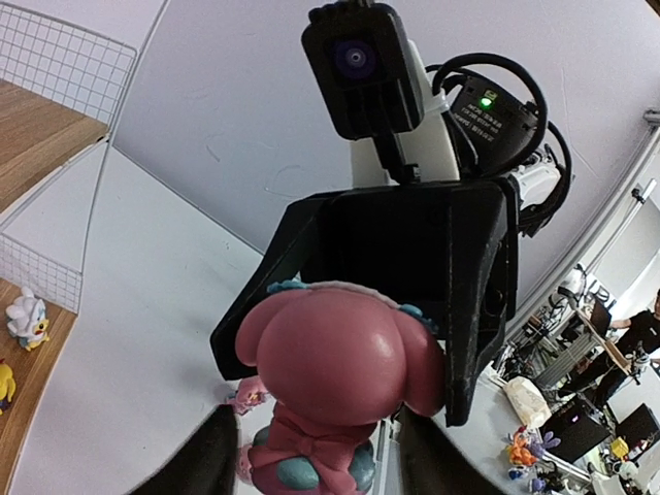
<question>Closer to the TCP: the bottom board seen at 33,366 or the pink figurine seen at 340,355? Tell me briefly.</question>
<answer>the pink figurine</answer>
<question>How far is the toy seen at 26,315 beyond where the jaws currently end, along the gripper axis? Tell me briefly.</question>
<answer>Approximately 13.6 centimetres.</answer>
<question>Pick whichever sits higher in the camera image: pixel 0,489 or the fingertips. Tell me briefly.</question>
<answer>In the camera image, the fingertips appear higher than pixel 0,489.</answer>
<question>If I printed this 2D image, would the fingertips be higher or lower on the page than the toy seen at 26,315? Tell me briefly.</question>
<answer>In the 2D image, the fingertips appear lower than the toy seen at 26,315.</answer>
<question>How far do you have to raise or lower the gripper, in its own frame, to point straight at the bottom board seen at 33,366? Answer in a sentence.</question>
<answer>It's 14.4 centimetres down in the gripper's frame.</answer>
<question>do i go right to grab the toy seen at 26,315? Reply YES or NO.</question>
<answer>NO</answer>
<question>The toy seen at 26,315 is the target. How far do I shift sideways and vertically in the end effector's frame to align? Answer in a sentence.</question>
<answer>You'd move 28.5 centimetres left and 8.4 centimetres down.</answer>
